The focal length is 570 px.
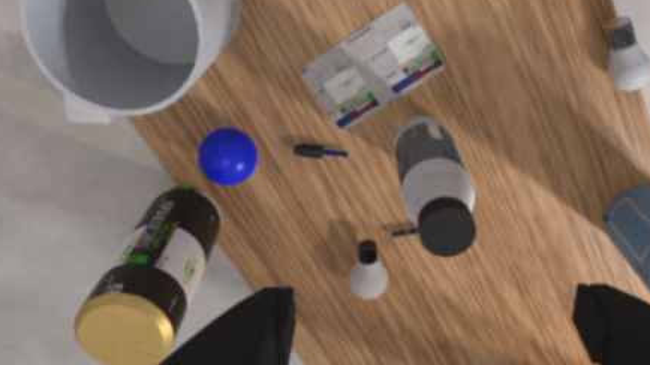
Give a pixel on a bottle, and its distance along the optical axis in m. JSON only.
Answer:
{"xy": [435, 186], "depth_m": 0.312}

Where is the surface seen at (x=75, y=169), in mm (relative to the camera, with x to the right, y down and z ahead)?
(-180, -10, 434)

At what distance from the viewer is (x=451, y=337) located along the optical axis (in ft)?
1.593

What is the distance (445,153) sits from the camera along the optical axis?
0.341m

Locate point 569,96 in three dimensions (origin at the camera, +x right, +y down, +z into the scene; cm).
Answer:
(17.2, -6.0, 38.6)

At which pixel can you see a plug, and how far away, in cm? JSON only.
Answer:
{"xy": [316, 151], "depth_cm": 40.5}

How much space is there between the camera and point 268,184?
0.429 metres

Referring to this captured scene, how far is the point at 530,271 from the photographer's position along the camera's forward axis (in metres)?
0.452

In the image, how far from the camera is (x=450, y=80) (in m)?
0.386

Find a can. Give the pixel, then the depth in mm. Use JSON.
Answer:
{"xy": [150, 281], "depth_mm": 330}

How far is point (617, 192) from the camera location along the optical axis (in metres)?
0.417

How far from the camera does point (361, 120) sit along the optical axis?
0.401m

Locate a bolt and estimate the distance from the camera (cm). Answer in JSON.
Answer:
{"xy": [405, 232], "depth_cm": 43.4}

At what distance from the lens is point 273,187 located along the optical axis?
43.0 centimetres

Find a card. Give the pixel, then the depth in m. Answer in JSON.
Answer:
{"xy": [373, 66], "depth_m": 0.384}

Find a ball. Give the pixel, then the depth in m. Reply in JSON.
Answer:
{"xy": [226, 156], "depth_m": 0.378}
